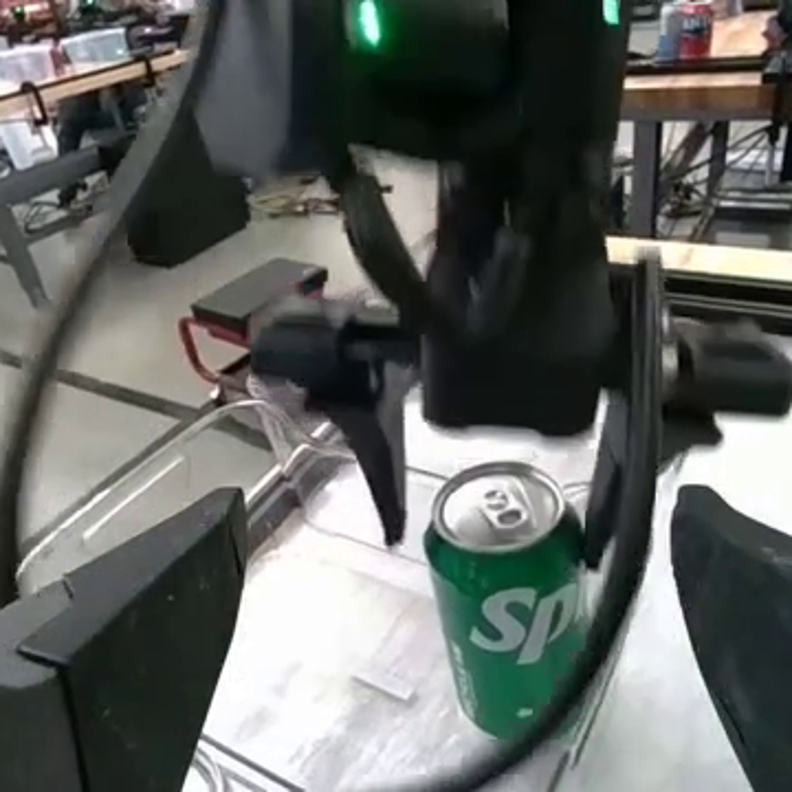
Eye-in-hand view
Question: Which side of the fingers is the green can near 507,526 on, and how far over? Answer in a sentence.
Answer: Lining my fingers up with the green can near 507,526 takes a sideways move of 32 millimeters to the right.

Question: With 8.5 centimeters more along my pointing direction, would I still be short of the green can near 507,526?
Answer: Yep

